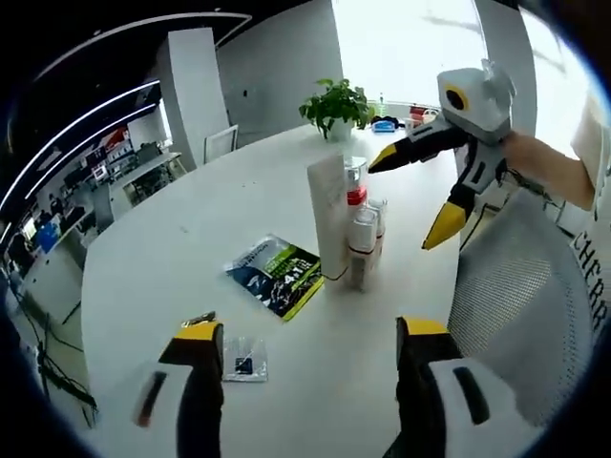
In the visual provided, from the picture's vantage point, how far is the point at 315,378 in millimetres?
183

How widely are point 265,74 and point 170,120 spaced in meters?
1.547

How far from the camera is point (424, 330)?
81 millimetres

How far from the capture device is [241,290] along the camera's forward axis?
11.77 inches

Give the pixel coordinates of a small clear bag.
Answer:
[243,361]

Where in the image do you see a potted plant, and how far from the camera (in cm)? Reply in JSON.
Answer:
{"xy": [336, 107], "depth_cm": 84.5}

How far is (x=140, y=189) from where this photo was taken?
2.312 metres

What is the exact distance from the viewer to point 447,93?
13.1cm

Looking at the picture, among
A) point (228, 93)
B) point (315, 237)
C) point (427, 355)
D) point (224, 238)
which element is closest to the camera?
point (427, 355)

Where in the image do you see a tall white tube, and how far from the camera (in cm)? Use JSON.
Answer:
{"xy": [330, 216], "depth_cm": 19.8}

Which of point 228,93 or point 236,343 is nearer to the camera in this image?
point 236,343

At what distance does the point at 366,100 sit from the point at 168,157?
2242 mm

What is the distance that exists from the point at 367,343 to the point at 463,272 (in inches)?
8.05

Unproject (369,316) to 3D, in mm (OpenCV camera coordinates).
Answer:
(79, 115, 239)

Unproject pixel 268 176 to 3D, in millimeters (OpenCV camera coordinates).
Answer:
(-141, -180, 669)

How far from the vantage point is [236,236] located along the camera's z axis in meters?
0.414

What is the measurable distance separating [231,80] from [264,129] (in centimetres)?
114.8

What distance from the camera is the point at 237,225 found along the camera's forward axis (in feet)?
1.464

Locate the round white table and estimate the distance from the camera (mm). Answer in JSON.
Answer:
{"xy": [172, 248], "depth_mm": 407}

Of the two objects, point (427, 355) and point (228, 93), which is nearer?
point (427, 355)

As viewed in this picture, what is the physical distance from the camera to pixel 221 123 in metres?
2.471
